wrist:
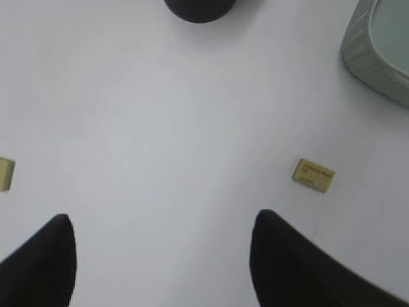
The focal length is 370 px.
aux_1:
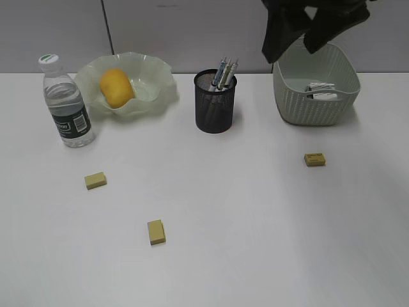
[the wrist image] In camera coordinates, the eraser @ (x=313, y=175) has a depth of 347 mm.
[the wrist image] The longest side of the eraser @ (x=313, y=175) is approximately 35 mm.
